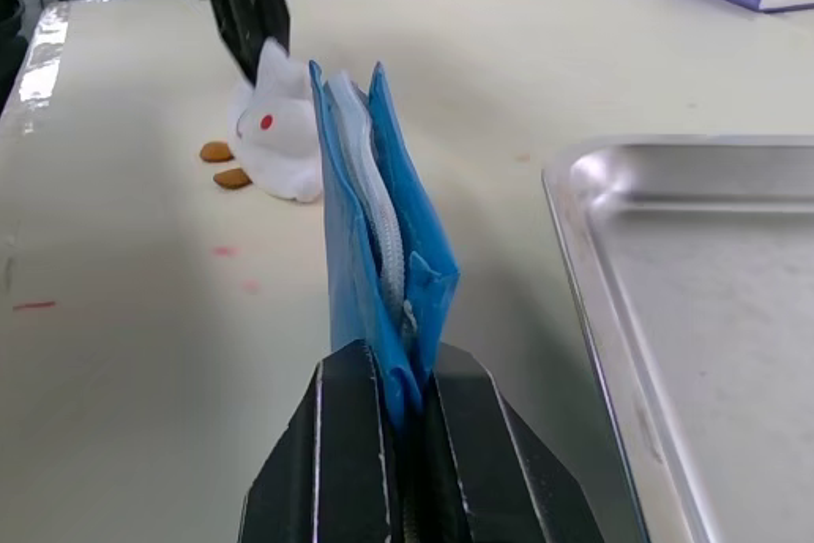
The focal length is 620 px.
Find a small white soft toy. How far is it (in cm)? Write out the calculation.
Pixel: (273, 130)
Edge pixels: (265, 41), (278, 196)
Span in the image = sqrt((278 - 265)^2 + (196 - 41)^2) = 156 px
Real span: about 7.4 cm
Depth = focal length * real span / span in the image = 620 * 7.4 / 156 = 29.4 cm
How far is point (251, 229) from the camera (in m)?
0.29
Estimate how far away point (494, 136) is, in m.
0.34
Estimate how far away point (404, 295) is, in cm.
8.1
